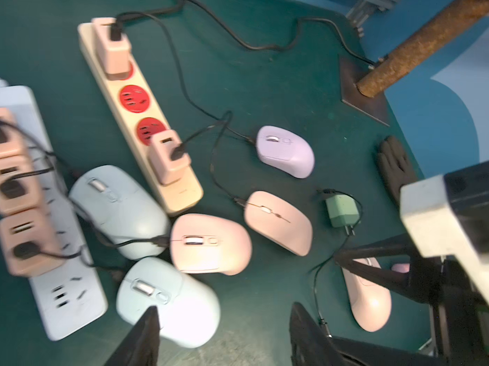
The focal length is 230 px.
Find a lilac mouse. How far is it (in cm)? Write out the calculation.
Position in the image: (287, 151)
Opposite edges: (256, 137), (314, 164)
Span in the image = √((314 − 256)² + (164 − 137)²) = 64 px
Actual span ≈ 10.0 cm
Depth = focal length × actual span / span in the image = 230 × 10.0 / 64 = 35.9 cm
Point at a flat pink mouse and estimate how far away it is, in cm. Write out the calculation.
Position in the image: (280, 221)
Opposite edges: (246, 201), (312, 240)
Span in the image = √((312 − 246)² + (240 − 201)²) = 77 px
Actual span ≈ 10.7 cm
Depth = focal length × actual span / span in the image = 230 × 10.7 / 77 = 32.0 cm
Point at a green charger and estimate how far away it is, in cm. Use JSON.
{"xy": [341, 208], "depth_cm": 35.8}
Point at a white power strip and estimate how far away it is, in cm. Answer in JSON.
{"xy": [68, 292], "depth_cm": 20.0}
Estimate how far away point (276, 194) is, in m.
0.349
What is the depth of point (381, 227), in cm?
41.4
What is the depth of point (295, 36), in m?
0.493
